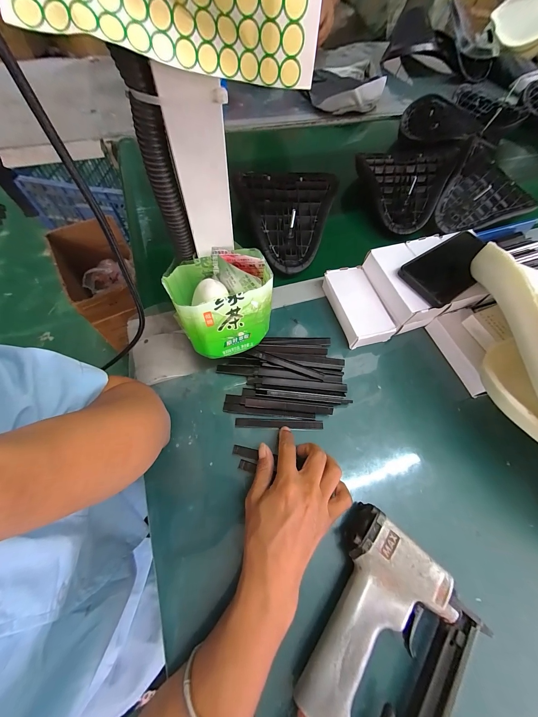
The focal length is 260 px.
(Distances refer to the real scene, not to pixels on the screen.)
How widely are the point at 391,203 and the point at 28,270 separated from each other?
1.87 m

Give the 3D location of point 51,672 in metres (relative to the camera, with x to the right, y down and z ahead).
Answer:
(-0.167, 0.240, 0.195)

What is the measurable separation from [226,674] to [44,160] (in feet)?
3.01

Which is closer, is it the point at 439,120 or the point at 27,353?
the point at 27,353

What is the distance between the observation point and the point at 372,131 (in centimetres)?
79.5

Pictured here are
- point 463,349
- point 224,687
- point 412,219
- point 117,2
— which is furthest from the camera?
point 412,219

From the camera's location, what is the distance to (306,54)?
13.1cm

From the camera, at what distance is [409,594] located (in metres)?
0.23

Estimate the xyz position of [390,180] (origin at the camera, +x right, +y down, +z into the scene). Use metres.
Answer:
(0.254, -0.373, 0.534)

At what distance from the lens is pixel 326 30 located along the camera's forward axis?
1012 millimetres

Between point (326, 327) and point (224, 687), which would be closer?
point (224, 687)

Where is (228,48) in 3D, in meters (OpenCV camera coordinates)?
(-0.021, -0.164, 0.135)

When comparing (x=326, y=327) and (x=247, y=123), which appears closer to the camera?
(x=326, y=327)

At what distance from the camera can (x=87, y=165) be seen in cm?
147.2

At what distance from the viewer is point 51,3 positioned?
0.376 ft

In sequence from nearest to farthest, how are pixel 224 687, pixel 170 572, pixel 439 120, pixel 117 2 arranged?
pixel 117 2
pixel 224 687
pixel 170 572
pixel 439 120

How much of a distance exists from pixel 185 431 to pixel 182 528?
0.10 meters

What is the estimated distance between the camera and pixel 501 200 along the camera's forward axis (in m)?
0.53

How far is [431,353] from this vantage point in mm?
417

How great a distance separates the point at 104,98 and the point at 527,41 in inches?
62.11

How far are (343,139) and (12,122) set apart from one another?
941 mm

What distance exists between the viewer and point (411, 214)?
1.646 feet

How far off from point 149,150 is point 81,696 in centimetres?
38.4
